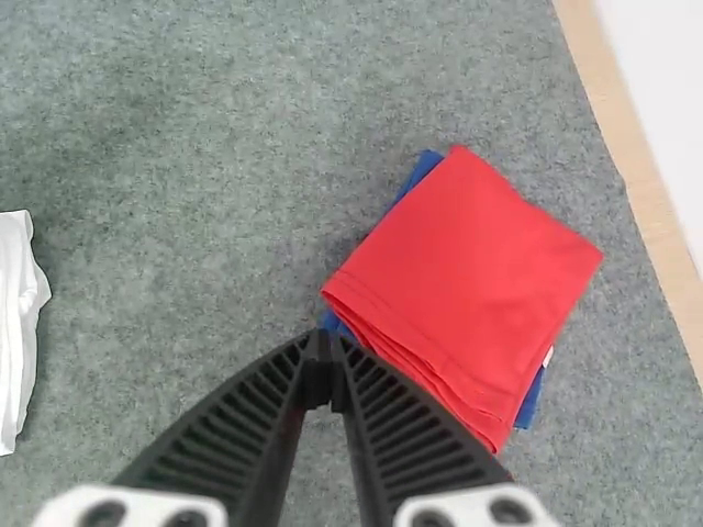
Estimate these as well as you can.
Measure the surface at [174, 36] to the blue shirt at pixel [529, 403], straight line.
Answer:
37.0 cm
Measure the wooden edge strip at pixel [628, 166] to the folded red shirt at pixel [466, 286], straight line.
Answer:
24.0 cm
Measure the surface at [385, 103] to the surface at [166, 403], straight line.
Answer:
27.5 cm
Measure the surface at [40, 250] to the surface at [466, 372], straight line.
Answer:
28.1 cm
